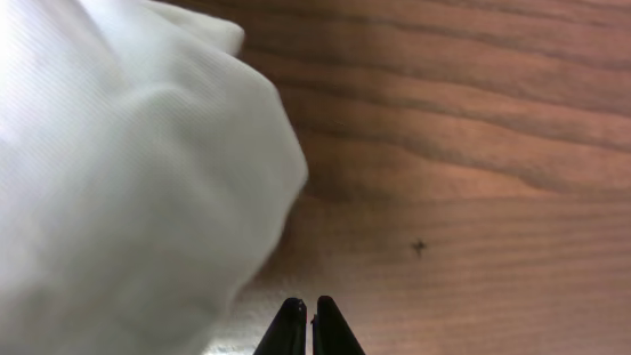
Check which of the spot at (275, 328) and the spot at (213, 324) is farther from the camera. Reply in plain English. In terms of distance to the camera, between the spot at (275, 328) and the spot at (213, 324) the larger belongs to the spot at (213, 324).
Looking at this photo, what's the depth of the spot at (357, 12)? Reply in plain English. The spot at (357, 12) sits 131 mm from the camera.
Between the spot at (563, 300) and the spot at (289, 15), which is nearer the lens? Reply in plain English. For the spot at (289, 15) versus the spot at (563, 300), closer to the camera is the spot at (289, 15).
If you measured straight from the spot at (399, 204) to the spot at (316, 175) with a ruler, what would you get? Reply in plain English. The real-world distance between the spot at (399, 204) and the spot at (316, 175) is approximately 33 mm.
Estimate depth: the spot at (316, 175). Reply in plain English. The distance between the lens and the spot at (316, 175) is 127 mm.
